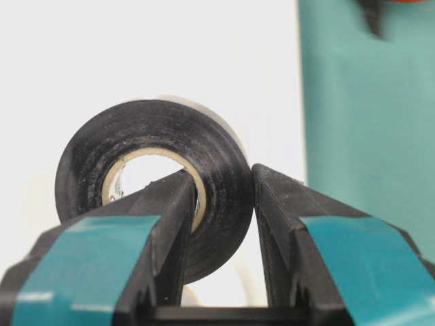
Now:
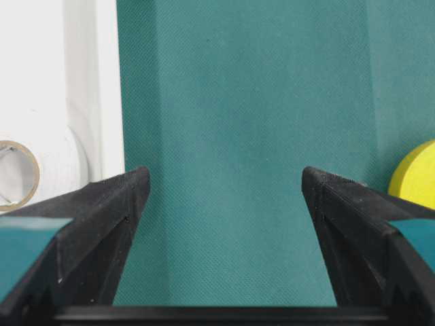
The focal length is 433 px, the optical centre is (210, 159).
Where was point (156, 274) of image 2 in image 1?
out of view
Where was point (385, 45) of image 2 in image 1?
out of view
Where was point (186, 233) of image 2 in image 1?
out of view
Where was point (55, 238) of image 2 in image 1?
on the gripper
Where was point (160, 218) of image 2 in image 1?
out of view
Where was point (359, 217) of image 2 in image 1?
on the gripper
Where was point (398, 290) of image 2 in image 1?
on the gripper
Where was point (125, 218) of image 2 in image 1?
on the gripper
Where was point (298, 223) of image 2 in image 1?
out of view
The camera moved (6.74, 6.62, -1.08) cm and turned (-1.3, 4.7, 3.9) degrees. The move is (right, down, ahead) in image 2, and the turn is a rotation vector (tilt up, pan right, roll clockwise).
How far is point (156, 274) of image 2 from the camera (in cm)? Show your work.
In image 1: out of view, so can't triangulate
Estimated depth: about 23.4 cm
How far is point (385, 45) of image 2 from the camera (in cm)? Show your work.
In image 1: out of view, so can't triangulate
Estimated depth: about 24.1 cm
